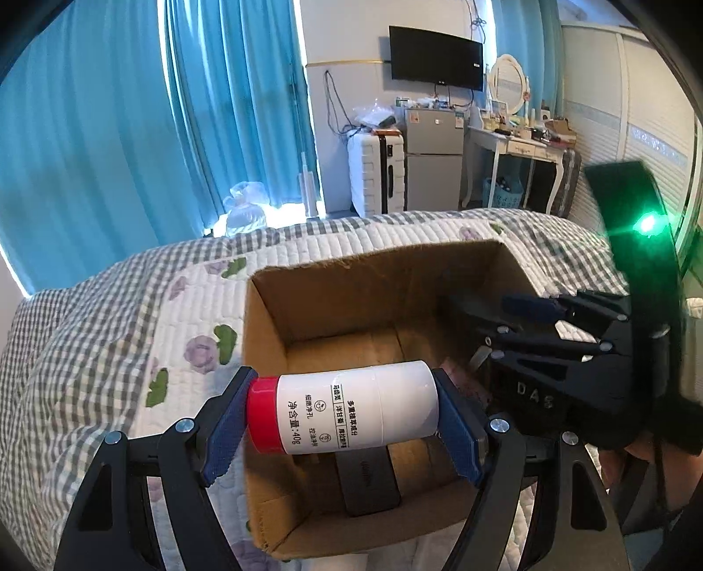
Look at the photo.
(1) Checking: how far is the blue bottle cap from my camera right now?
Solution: I can't tell, because I don't see any blue bottle cap.
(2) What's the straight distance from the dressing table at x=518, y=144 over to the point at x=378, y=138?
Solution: Around 97.1 centimeters.
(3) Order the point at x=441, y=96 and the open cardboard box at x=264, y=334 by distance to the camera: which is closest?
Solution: The open cardboard box at x=264, y=334 is closer to the camera.
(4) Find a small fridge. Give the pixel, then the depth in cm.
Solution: x=433, y=154, 143.0 centimeters
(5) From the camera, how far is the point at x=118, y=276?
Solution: Roughly 34.6 centimeters.
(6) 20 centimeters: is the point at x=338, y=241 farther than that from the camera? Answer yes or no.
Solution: yes
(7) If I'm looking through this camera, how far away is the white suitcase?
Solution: The camera is 145.3 centimeters from the white suitcase.
